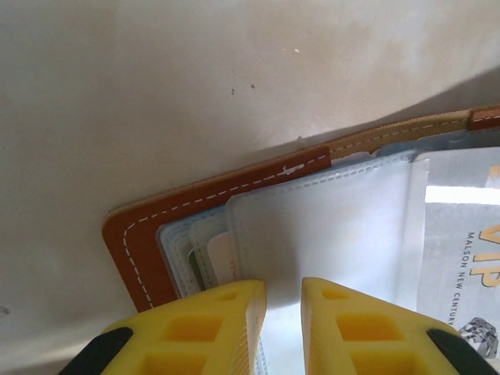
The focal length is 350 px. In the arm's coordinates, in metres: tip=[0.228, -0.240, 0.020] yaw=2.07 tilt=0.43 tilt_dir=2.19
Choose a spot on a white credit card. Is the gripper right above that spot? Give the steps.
White credit card: at (494, 199)
Going straight down, the gripper lands at: (278, 292)
Gap right in the picture ≈ 0.062 m
Gap up in the picture ≈ 0.022 m
Picture right, in the arm's axes = (cos(yaw), sin(yaw)) = (cos(2.07), sin(2.07)) = (-0.479, 0.878)
Picture up, in the arm's axes = (-sin(yaw), cos(yaw)) = (-0.878, -0.479)
Move = gap right * picture right + gap up * picture up = 0.062 * (-0.479, 0.878) + 0.022 * (-0.878, -0.479) = (-0.049, 0.044) m
New position = tip + move = (0.228, -0.240) + (-0.049, 0.044) = (0.179, -0.196) m
Length of the move = sqrt((-0.049)^2 + 0.044^2) = 0.066 m
Lined up (within 0.02 m)? 0.066 >= 0.02, so no
